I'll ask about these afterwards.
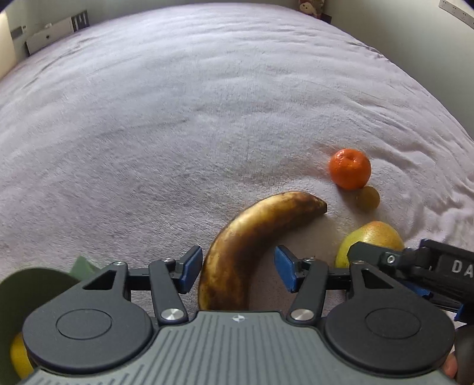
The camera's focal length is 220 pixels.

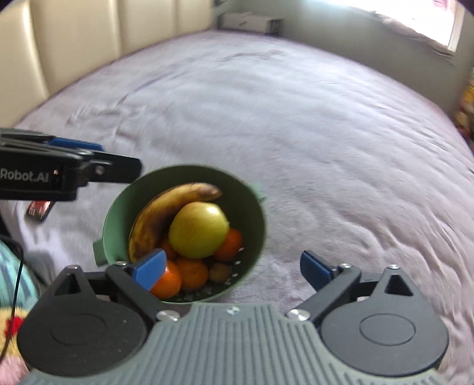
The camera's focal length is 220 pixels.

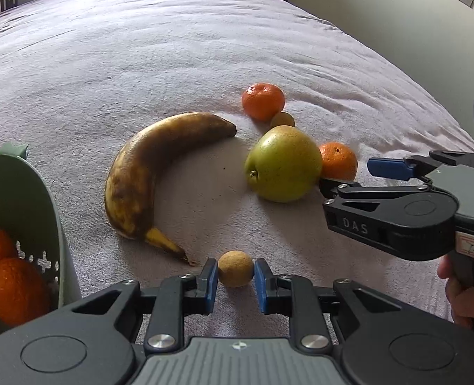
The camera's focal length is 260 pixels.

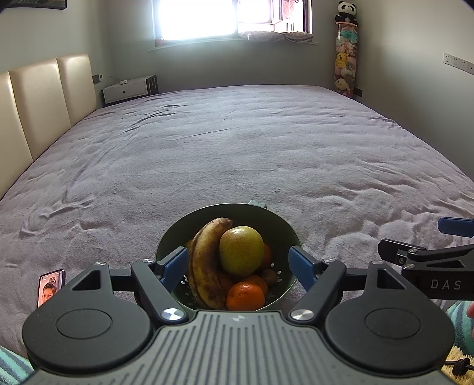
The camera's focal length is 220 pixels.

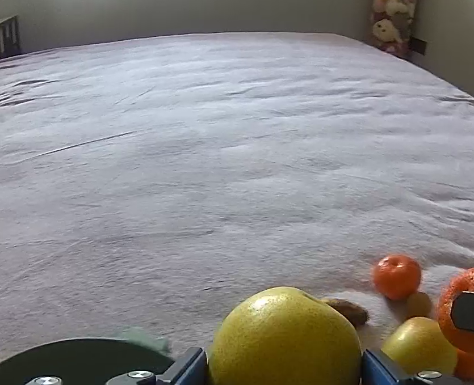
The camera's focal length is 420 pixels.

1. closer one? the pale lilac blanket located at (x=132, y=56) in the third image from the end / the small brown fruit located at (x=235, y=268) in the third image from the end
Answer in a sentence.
Between the pale lilac blanket located at (x=132, y=56) in the third image from the end and the small brown fruit located at (x=235, y=268) in the third image from the end, the lens is nearest to the small brown fruit.
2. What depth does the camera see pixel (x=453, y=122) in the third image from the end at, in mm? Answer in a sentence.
The estimated depth of pixel (x=453, y=122) in the third image from the end from the camera is 521 mm.
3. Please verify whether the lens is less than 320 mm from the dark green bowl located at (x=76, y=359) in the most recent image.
yes
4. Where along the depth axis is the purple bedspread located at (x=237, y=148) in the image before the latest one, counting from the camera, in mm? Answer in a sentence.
The purple bedspread located at (x=237, y=148) in the image before the latest one appears at a camera distance of 665 mm.
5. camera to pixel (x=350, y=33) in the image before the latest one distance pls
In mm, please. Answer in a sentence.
The estimated depth of pixel (x=350, y=33) in the image before the latest one from the camera is 1694 mm.
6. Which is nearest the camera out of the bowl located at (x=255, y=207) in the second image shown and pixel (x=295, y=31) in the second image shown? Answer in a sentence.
Measured from the camera, the closer of the bowl located at (x=255, y=207) in the second image shown and pixel (x=295, y=31) in the second image shown is the bowl located at (x=255, y=207) in the second image shown.
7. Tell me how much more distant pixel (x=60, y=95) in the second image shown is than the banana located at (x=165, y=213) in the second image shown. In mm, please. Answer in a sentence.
The extra depth of pixel (x=60, y=95) in the second image shown over the banana located at (x=165, y=213) in the second image shown is 428 mm.
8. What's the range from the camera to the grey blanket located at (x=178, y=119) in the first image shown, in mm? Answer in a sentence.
The scene depth at the grey blanket located at (x=178, y=119) in the first image shown is 273 mm.
